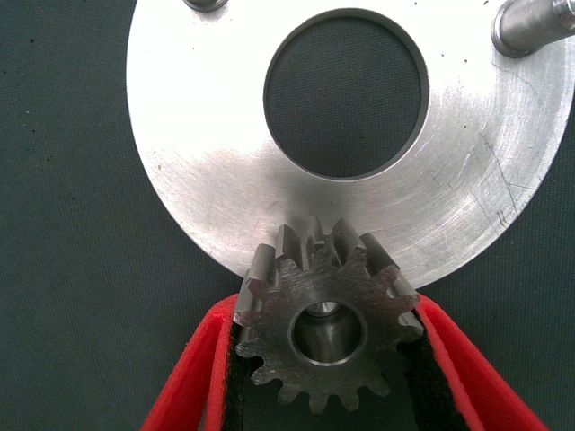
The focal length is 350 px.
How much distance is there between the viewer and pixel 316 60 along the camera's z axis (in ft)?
0.363

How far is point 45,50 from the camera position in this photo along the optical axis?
0.112m

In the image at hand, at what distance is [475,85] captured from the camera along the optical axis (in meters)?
0.105

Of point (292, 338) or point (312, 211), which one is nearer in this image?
point (292, 338)

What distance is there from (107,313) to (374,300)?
0.359 ft

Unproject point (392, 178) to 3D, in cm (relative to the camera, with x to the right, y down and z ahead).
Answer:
(3.3, -1.4, 11.3)

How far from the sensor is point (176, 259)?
0.416 feet

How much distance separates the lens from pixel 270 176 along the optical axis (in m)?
0.114

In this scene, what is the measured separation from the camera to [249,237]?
119 mm

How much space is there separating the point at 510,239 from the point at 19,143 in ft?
0.575

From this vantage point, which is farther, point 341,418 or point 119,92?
point 341,418

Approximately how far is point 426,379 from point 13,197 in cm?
14.4

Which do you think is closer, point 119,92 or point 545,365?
point 119,92

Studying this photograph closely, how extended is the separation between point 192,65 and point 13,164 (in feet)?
0.246

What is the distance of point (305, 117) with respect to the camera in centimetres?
11.5

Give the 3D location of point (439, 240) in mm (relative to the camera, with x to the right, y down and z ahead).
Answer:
(51, 6, 118)

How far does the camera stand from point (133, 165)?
119 mm
